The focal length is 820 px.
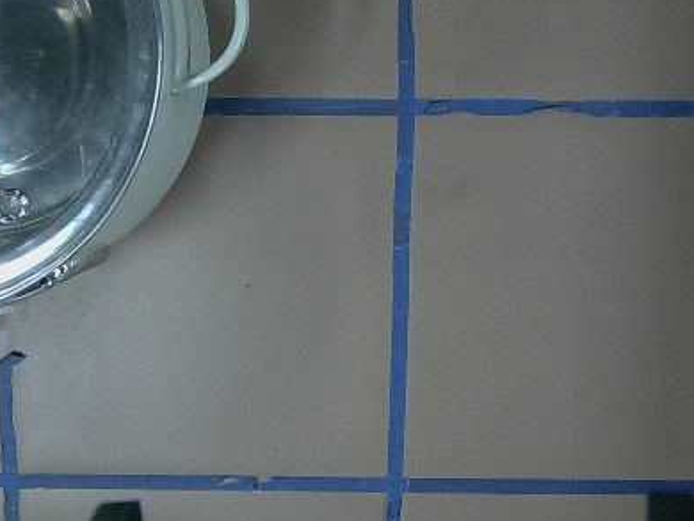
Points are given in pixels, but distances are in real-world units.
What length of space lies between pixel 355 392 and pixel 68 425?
18.0 centimetres

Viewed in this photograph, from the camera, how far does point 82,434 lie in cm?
52.0

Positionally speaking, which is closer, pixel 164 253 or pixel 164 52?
pixel 164 52

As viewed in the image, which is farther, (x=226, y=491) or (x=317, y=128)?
(x=226, y=491)

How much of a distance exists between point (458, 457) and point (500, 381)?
0.184ft

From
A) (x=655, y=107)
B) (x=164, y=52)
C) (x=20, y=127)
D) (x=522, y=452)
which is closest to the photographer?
(x=164, y=52)

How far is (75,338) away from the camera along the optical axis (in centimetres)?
50.7

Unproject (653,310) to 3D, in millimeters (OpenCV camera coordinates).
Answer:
(187, 30, 507)

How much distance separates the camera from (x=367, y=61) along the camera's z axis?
1.555ft

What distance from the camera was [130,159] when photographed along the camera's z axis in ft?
1.16

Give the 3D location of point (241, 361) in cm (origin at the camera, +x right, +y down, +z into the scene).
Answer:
(-6.5, 6.2, 51.1)

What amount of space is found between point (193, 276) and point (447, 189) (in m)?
0.16

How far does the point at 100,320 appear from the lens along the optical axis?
50.5 cm

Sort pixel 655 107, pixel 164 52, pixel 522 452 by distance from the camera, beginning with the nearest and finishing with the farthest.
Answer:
pixel 164 52, pixel 655 107, pixel 522 452

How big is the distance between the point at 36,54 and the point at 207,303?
6.88 inches

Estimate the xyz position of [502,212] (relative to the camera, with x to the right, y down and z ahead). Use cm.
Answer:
(9.3, -2.9, 49.4)

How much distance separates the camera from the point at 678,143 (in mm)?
486

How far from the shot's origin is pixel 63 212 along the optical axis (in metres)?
0.36

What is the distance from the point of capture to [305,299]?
1.652 ft

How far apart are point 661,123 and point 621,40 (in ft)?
0.18

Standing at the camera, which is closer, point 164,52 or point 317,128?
point 164,52

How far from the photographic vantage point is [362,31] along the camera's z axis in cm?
47.0

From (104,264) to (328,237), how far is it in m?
0.14
